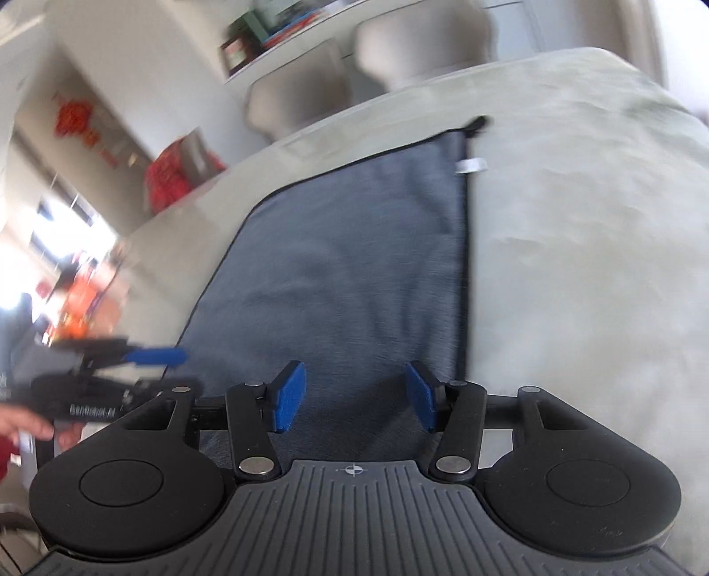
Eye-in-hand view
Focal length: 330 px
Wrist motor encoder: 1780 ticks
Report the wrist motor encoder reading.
1780 ticks
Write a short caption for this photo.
Cloth laid out on a table
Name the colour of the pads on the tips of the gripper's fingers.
They are bright blue.
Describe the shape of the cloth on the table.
It is roughly rectangular and lies flat.
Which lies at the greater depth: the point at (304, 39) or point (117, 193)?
Point (117, 193).
